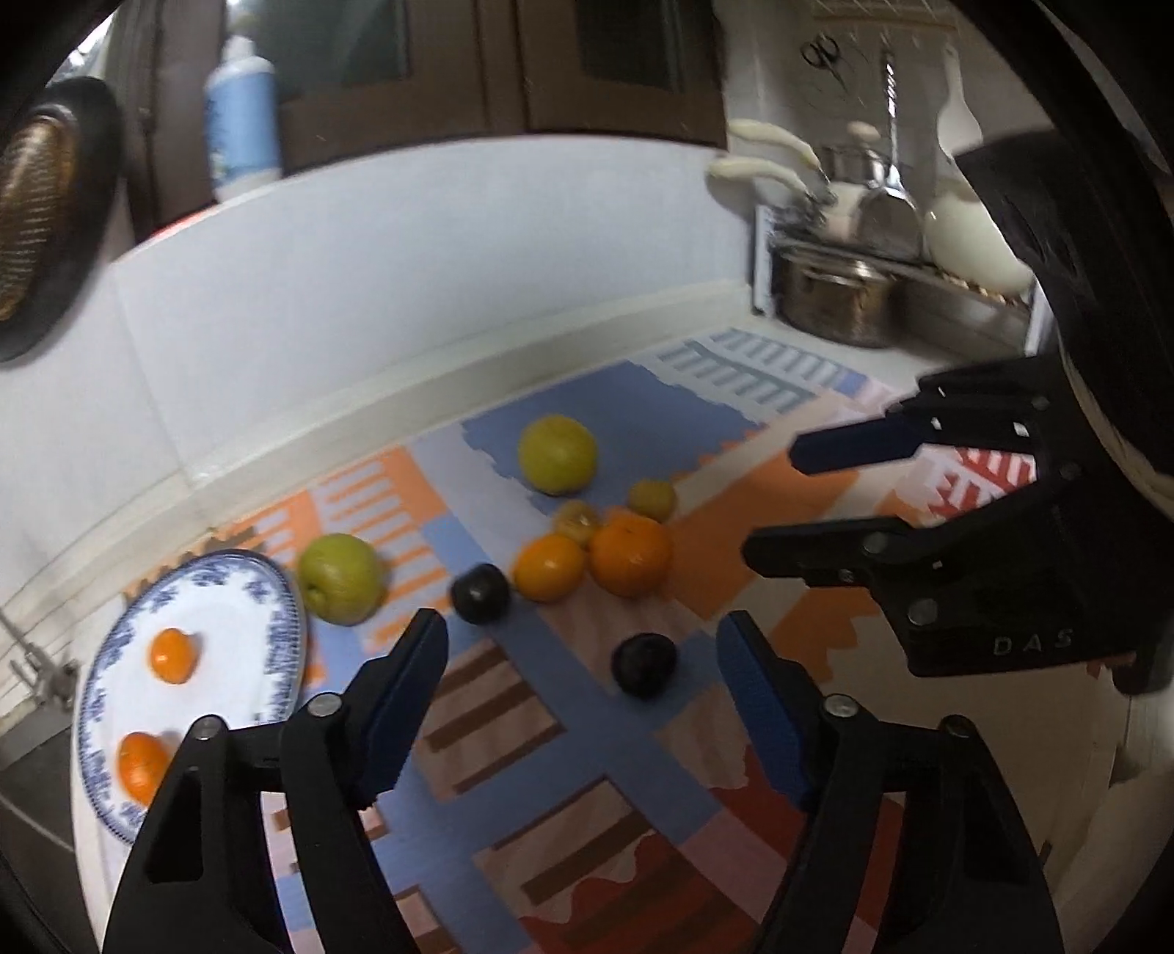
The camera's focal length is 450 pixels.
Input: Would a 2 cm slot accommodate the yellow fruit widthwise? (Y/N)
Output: N
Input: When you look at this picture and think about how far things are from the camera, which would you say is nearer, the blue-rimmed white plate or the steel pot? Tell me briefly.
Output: The blue-rimmed white plate, it seems.
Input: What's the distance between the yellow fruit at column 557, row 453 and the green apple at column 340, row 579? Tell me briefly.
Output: I'd say 14 cm.
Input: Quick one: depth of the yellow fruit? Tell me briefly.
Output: The camera is 26 cm from the yellow fruit.
